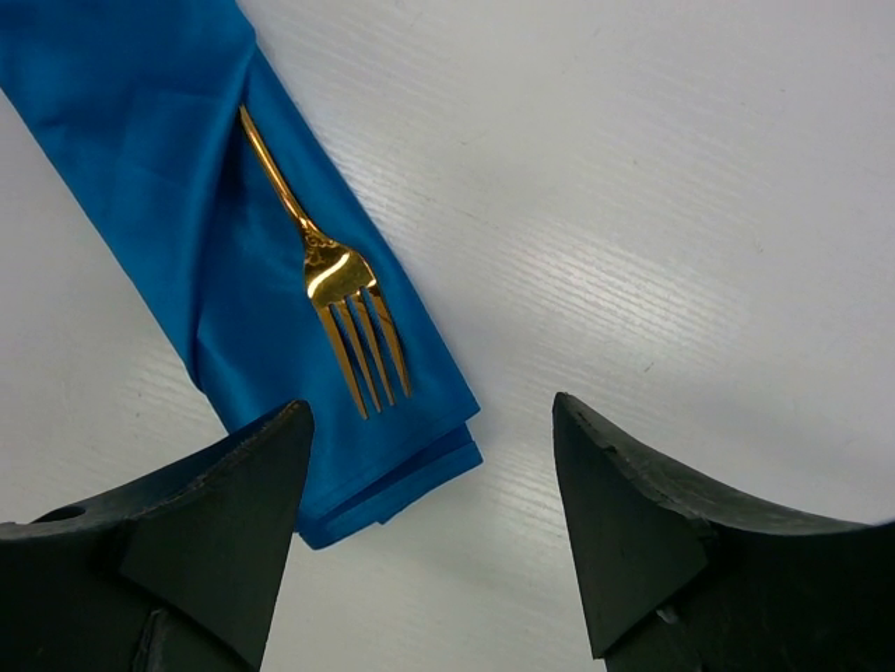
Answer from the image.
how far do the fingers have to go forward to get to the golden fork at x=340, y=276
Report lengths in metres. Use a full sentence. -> Only counting the approach direction, the golden fork at x=340, y=276 is forward of the fingertip plane by 0.068 metres.
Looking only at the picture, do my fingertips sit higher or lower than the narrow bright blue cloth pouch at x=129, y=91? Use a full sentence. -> In the picture, the fingertips appear lower than the narrow bright blue cloth pouch at x=129, y=91.
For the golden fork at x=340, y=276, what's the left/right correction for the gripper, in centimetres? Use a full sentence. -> In the left-right direction, the golden fork at x=340, y=276 is displaced from the claw by 3.5 centimetres left.
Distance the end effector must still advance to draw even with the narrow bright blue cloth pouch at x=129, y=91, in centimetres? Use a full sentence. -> The gripper's remaining advance to be level with the narrow bright blue cloth pouch at x=129, y=91 is 10.8 centimetres.
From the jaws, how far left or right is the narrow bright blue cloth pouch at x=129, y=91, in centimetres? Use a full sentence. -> Laterally, the narrow bright blue cloth pouch at x=129, y=91 lies away from the gripper tips by 10.6 centimetres left.
